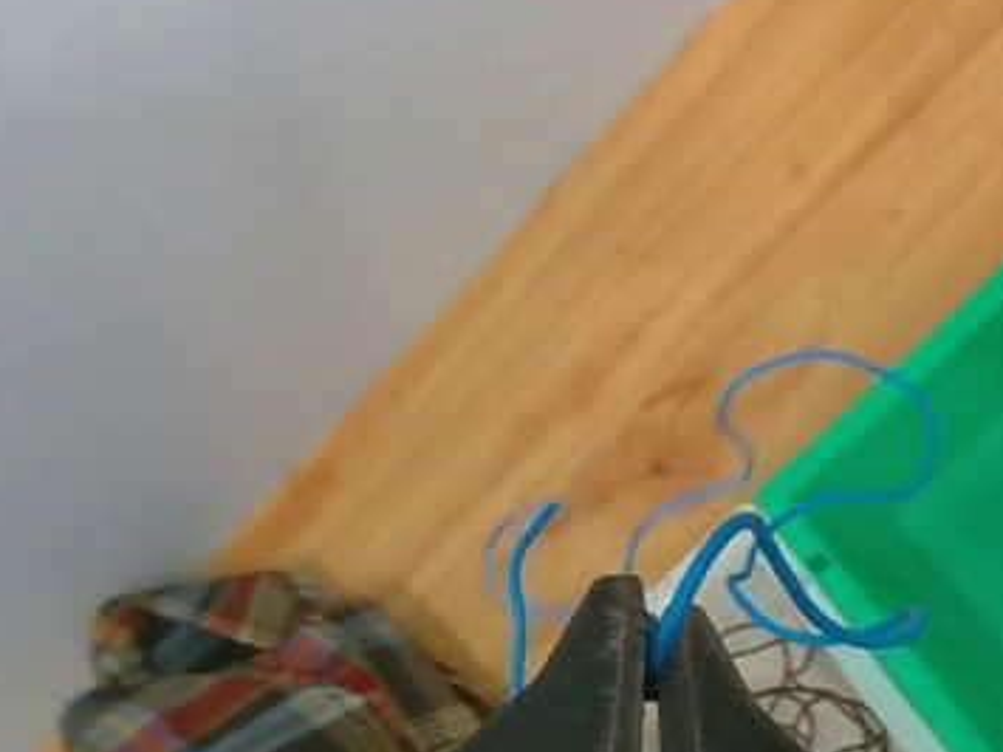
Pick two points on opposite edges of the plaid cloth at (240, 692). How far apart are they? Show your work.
Real size ≈ 16.2 cm
Edge pixels: (73, 703), (459, 679)
Apparent size = √((459 − 73)² + (703 − 679)²) = 387 px
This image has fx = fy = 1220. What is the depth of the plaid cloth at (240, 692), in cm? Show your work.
Distance from the camera = focal length × real size ÷ apparent size = 1220 × 16.2 ÷ 387 = 51.1 cm
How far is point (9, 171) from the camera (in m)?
0.435
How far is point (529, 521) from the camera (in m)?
0.558
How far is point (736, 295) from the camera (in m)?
0.534
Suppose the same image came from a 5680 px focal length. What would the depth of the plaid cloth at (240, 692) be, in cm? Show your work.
Distance from the camera = focal length × real size ÷ apparent size = 5680 × 16.2 ÷ 387 = 237.8 cm
